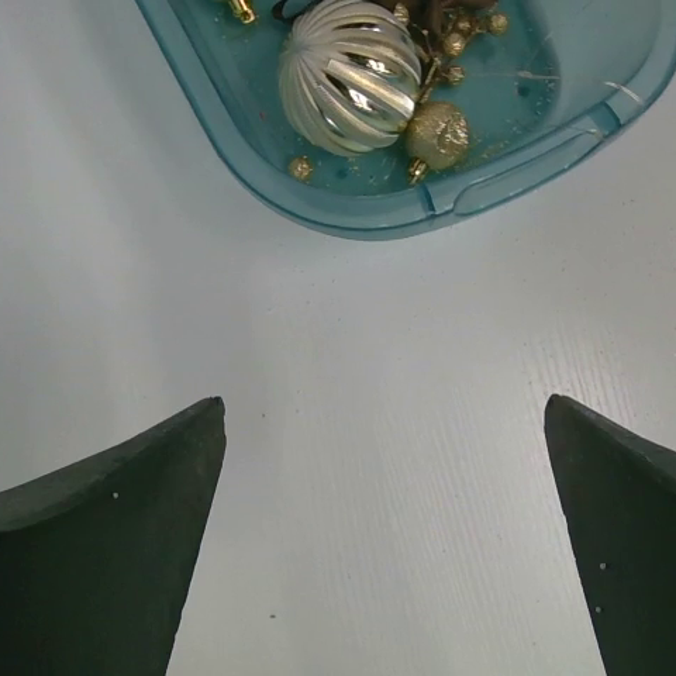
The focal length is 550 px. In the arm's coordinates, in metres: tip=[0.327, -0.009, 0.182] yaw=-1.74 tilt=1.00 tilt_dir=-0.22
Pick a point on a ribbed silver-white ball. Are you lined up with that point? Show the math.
Ribbed silver-white ball: at (351, 78)
Going straight down, the gripper lands at: (364, 406)
Gap right in the image ≈ -0.008 m
Gap up in the image ≈ 0.160 m
Image right, in the arm's axes = (cos(yaw), sin(yaw)) = (cos(-1.74), sin(-1.74)) = (-0.168, -0.986)
Image up, in the arm's axes = (-sin(yaw), cos(yaw)) = (0.986, -0.168)
Move = gap right * image right + gap up * image up = -0.008 * (-0.168, -0.986) + 0.160 * (0.986, -0.168) = (0.159, -0.019) m
Target = tip + move = (0.327, -0.009) + (0.159, -0.019) = (0.486, -0.028) m
Distance to move = sqrt(0.159^2 + (-0.019)^2) = 0.160 m
Lined up (within 0.02 m)? 0.160 >= 0.02, so no
